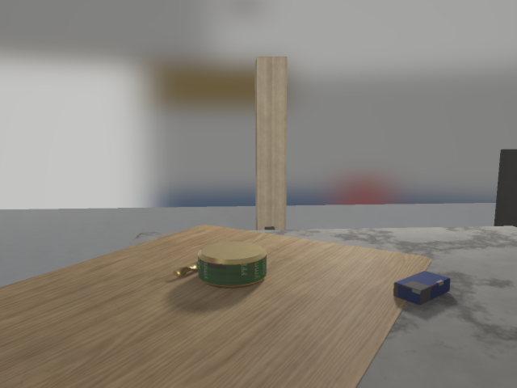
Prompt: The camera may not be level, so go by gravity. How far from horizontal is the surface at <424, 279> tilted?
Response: 0 deg

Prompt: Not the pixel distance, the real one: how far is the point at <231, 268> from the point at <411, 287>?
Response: 19.7 centimeters

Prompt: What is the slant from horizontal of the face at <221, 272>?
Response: 90 deg

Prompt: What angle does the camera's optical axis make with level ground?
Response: 9 deg

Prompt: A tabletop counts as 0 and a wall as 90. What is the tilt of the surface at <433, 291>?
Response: 89 deg

